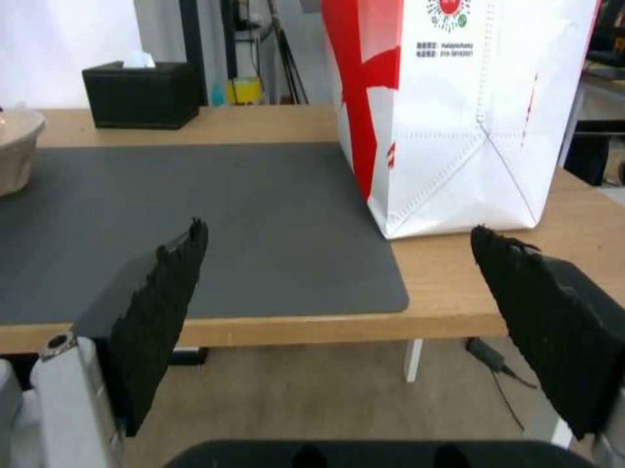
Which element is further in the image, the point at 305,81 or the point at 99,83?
the point at 305,81

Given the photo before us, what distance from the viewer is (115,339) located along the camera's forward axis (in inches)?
2.84

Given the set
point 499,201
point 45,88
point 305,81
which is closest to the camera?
point 499,201

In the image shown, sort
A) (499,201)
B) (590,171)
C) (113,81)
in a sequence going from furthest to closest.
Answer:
1. (590,171)
2. (113,81)
3. (499,201)

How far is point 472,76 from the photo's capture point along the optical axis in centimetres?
32.5

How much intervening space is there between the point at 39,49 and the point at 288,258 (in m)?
0.89

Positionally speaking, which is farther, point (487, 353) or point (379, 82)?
point (487, 353)

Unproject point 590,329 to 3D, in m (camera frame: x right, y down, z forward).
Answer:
(0.067, 0.018, 0.076)

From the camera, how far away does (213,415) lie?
113.1 centimetres

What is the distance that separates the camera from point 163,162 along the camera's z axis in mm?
564

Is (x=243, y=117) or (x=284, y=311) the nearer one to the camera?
(x=284, y=311)

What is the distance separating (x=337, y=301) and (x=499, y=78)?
243mm

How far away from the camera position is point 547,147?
1.182 feet

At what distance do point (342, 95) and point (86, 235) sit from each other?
35.0cm

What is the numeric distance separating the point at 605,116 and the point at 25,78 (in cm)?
206.1

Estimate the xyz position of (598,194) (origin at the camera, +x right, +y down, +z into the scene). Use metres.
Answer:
(0.427, -0.045, 0.469)

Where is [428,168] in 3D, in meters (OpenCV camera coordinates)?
(0.129, -0.056, 0.356)

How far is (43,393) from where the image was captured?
0.06 meters

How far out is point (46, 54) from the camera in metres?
0.81

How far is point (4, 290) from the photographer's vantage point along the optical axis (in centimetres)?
32.7

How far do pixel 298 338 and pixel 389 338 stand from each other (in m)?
0.09

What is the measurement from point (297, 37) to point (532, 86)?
3036mm

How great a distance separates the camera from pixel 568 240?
386 millimetres
